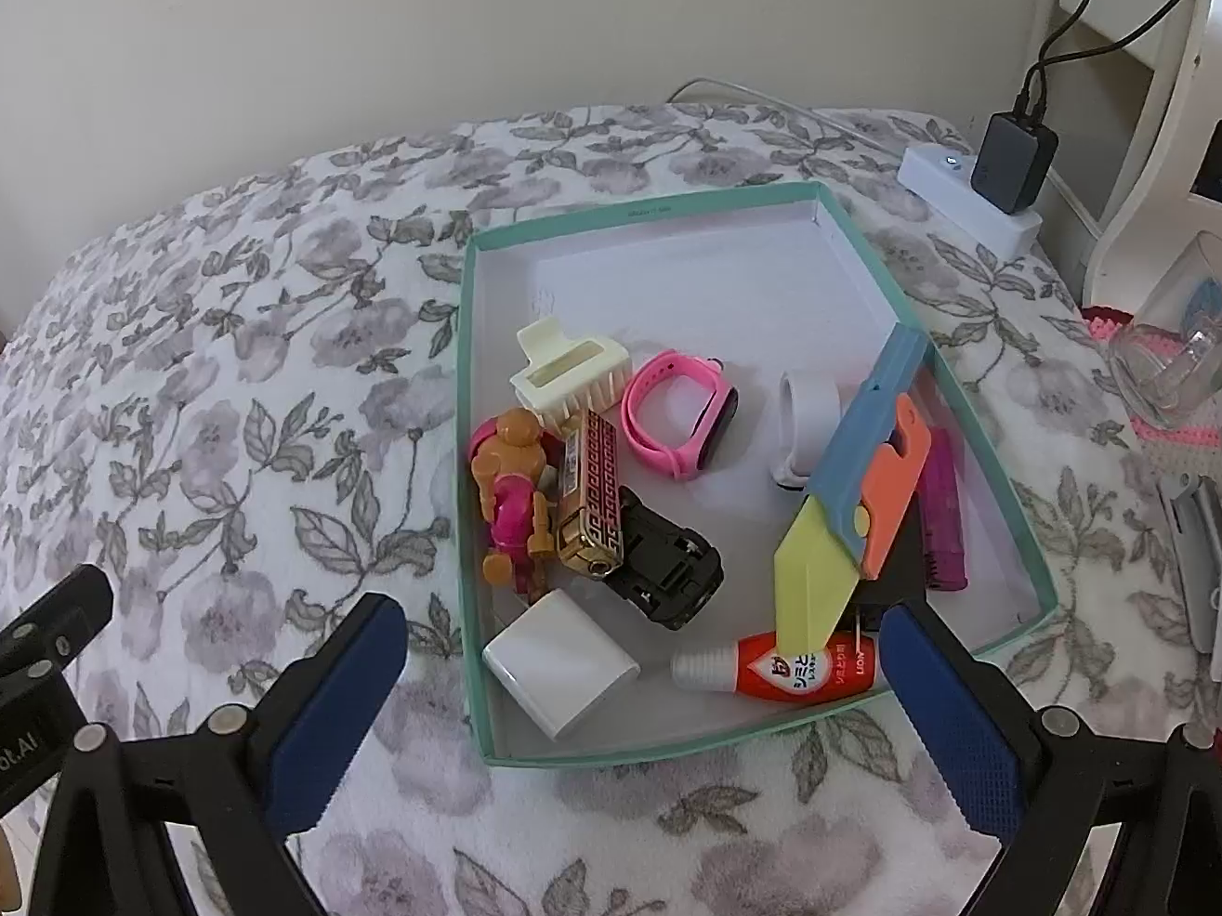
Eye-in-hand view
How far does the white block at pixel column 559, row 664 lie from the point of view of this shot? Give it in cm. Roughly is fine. About 19 centimetres.
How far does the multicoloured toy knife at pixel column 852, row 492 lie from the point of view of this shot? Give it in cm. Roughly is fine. About 18 centimetres.
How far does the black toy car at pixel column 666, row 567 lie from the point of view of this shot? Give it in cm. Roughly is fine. About 20 centimetres.
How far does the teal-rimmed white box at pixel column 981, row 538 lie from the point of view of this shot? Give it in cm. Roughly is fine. About 23 centimetres.
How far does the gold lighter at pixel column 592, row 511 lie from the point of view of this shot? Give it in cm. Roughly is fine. About 21 centimetres.
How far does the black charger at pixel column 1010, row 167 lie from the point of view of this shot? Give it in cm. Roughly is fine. About 30 centimetres.
